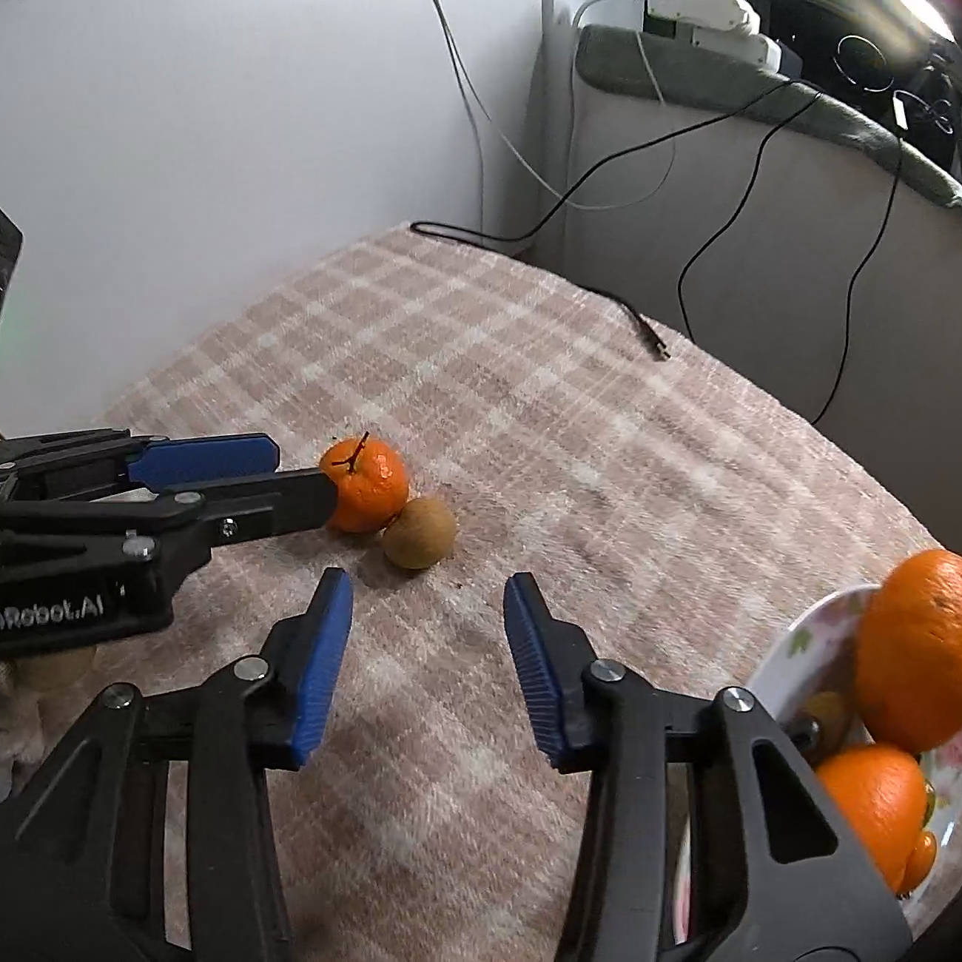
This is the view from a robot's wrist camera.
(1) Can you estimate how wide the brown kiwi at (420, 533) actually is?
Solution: About 0.030 meters
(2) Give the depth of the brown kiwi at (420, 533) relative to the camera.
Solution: About 0.163 meters
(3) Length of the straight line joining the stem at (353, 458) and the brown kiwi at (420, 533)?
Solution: About 0.037 meters
